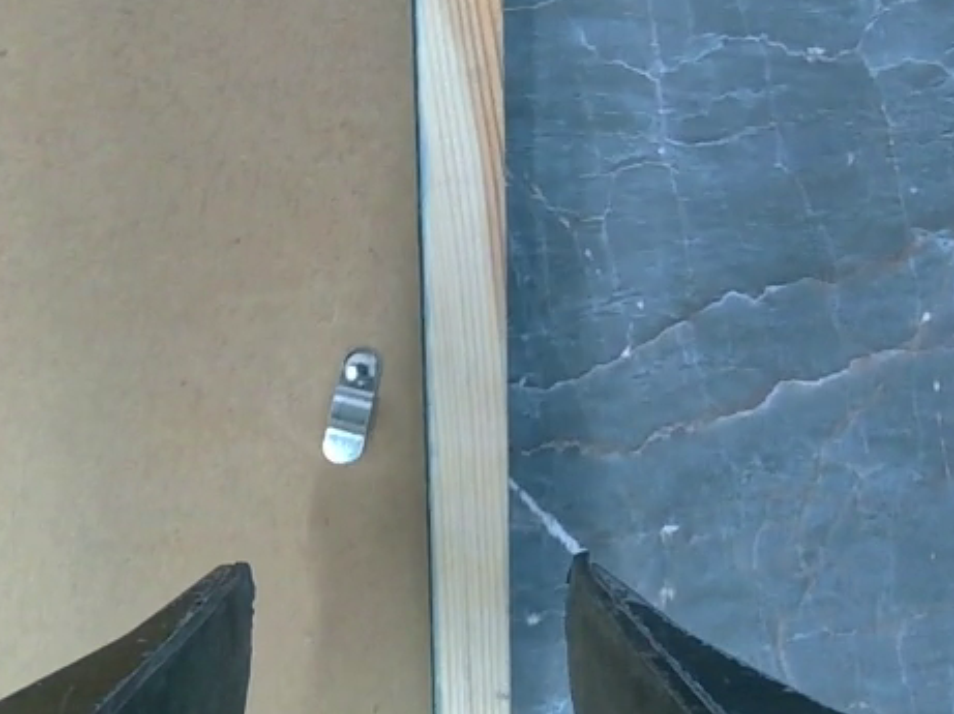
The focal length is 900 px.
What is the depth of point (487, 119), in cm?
16.7
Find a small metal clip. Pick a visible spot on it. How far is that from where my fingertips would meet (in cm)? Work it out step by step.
Where the fingertips would meet: at (407, 582), depth ≈ 15.0 cm
Small metal clip: at (359, 379), depth ≈ 18.4 cm
Forward = object depth − fingertip depth = 18.4 − 15.0 = 3.4 cm
Right of the fingertips ≈ -1.0 cm
Down from the fingertips ≈ -3.8 cm
Straight-line distance = √(forward² + right² + down²) = √(3.4² + (-1.0)² + (-3.8)²) = 5.2 cm
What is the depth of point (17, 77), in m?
0.173
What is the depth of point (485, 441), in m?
0.177
